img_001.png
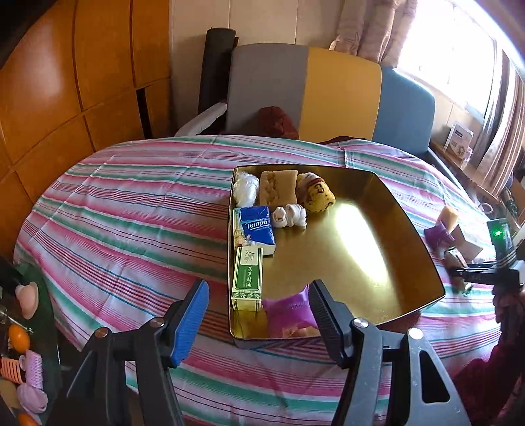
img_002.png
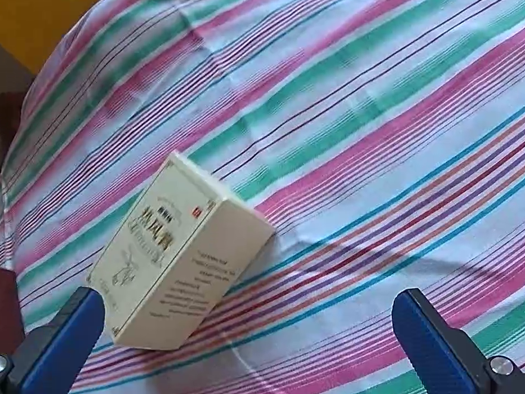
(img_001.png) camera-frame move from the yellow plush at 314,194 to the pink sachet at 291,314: 5.3 centimeters to the left, 13.7 centimeters down and 10.9 centimeters back
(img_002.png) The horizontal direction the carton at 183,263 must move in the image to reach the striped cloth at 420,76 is right.
